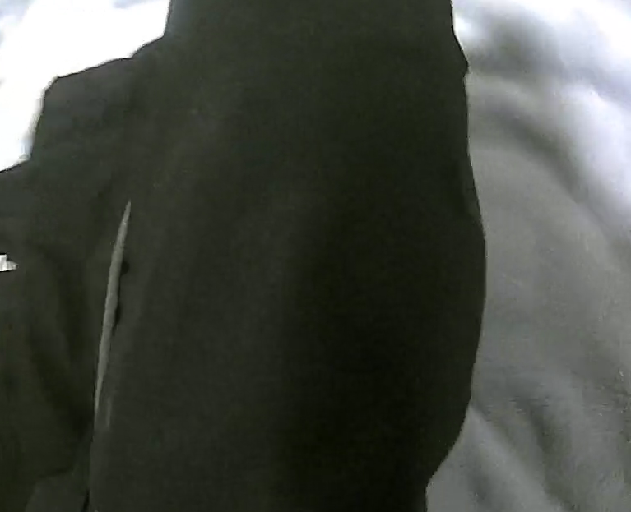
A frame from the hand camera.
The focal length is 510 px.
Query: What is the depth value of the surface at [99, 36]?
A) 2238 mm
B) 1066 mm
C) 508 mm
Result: C) 508 mm
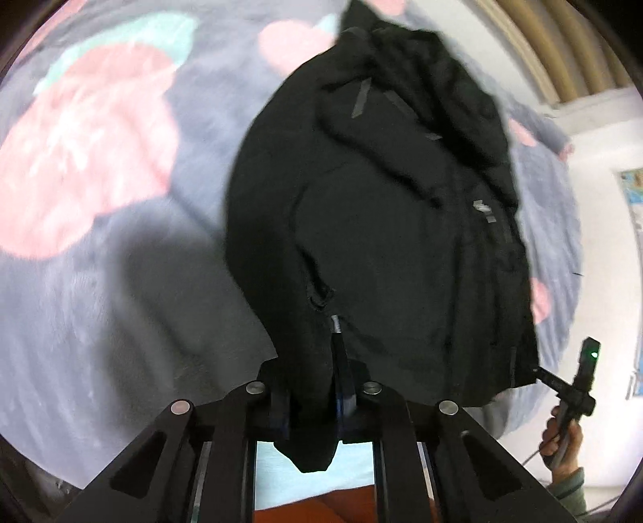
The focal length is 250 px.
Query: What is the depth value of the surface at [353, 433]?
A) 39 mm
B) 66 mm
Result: B) 66 mm
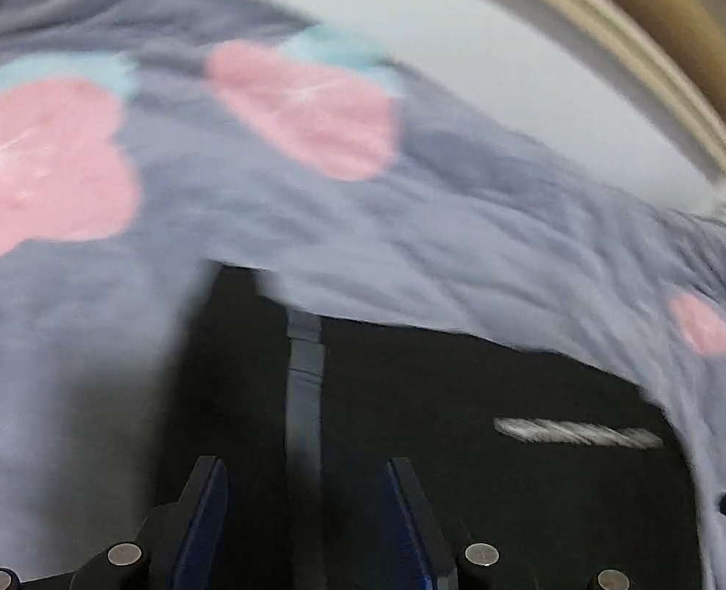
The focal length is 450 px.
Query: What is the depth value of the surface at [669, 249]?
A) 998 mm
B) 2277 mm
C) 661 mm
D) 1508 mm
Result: C) 661 mm
